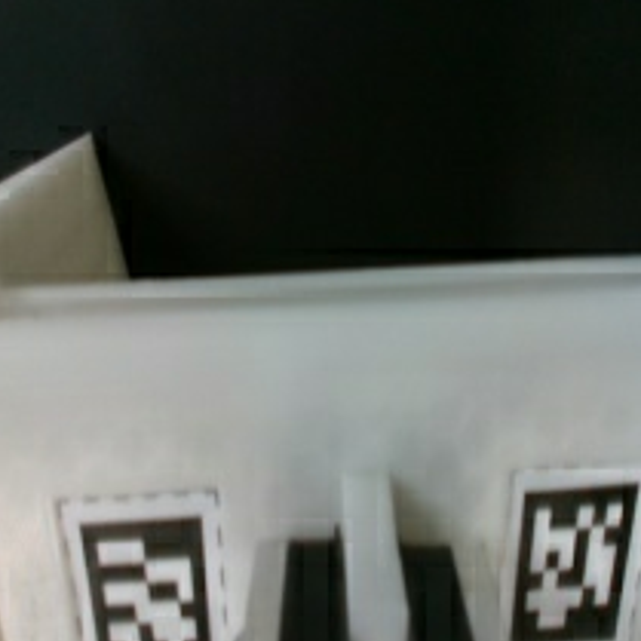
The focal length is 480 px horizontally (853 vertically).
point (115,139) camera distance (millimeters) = 131
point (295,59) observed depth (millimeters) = 128
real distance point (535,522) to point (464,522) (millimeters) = 17
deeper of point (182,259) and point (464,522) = point (182,259)
